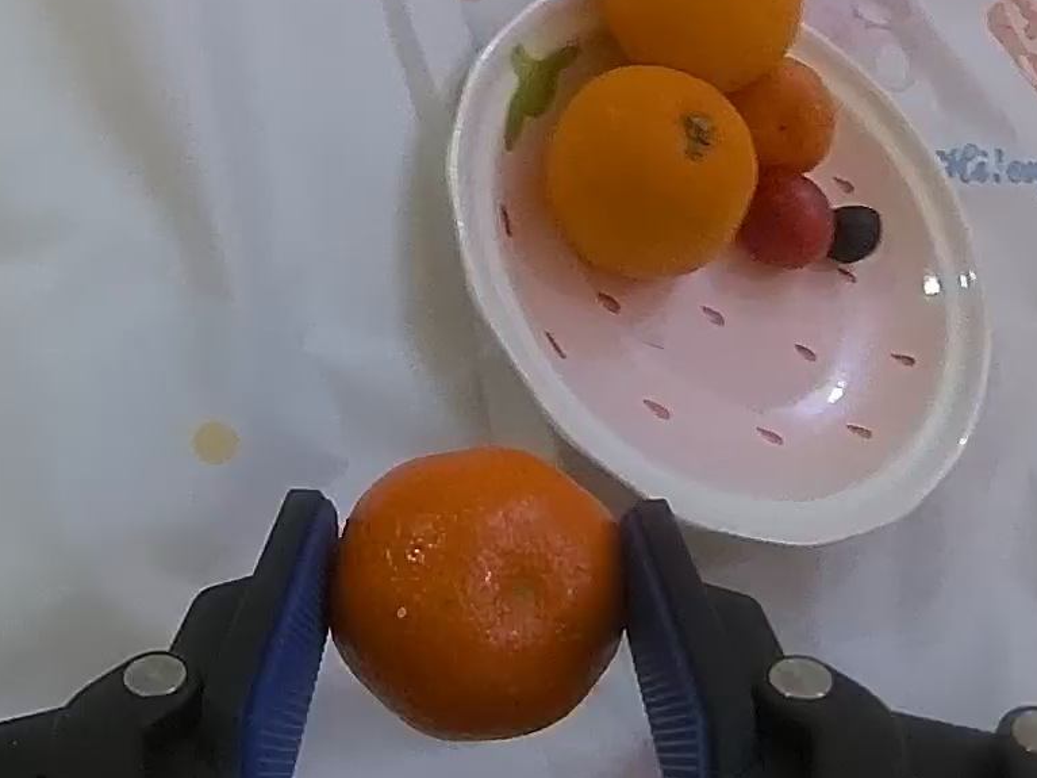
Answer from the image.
Q1. What's the camera depth reading for the mandarin @ (472, 609)? A rough figure will do.
A1. That's 98 mm.

Q2. narrower than 70 mm, the mandarin @ (472, 609)?
A2. Yes.

